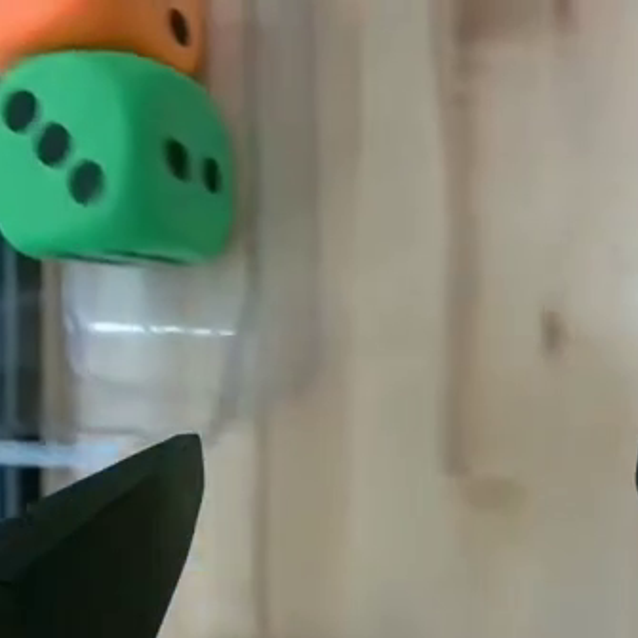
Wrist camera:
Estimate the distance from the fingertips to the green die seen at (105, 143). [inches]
roughly 7.6 inches

